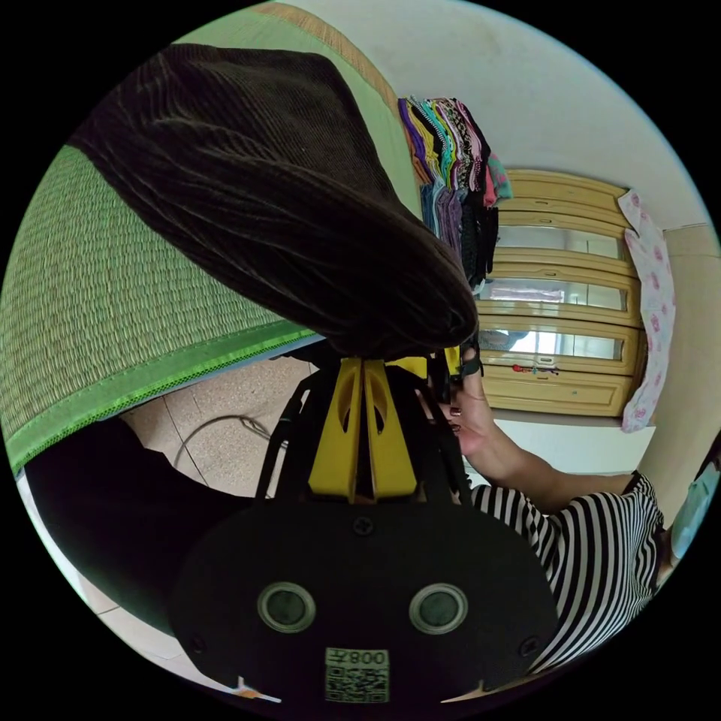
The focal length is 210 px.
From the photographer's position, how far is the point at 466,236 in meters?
0.905

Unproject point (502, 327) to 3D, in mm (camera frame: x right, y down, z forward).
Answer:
(1077, -323, 1401)

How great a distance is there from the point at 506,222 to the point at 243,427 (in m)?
2.047

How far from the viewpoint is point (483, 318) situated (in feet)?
4.779

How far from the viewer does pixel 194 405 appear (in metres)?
0.622

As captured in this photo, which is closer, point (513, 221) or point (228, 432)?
point (228, 432)

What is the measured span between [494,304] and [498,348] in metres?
0.348

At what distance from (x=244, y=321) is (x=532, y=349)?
184.7cm

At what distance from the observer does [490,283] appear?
132.7 centimetres

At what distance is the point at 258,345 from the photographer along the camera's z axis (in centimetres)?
18.0

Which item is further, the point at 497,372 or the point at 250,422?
the point at 497,372

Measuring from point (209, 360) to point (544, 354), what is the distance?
193.0cm

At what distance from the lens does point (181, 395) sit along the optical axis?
571 millimetres

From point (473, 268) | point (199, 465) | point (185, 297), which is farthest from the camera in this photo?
point (473, 268)

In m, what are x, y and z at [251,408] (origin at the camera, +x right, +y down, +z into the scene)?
(-0.503, 0.176, 0.854)

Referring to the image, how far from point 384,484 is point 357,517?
0.017 meters

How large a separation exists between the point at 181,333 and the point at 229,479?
37.31 inches

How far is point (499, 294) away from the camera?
1.326 m

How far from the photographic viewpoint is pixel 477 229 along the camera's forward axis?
33.81 inches

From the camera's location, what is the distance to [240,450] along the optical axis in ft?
2.662

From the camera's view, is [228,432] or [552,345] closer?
[228,432]

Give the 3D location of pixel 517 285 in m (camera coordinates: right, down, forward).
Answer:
(1.130, -0.616, 1.232)

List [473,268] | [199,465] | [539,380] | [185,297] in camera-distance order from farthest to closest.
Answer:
[539,380] > [473,268] > [199,465] > [185,297]
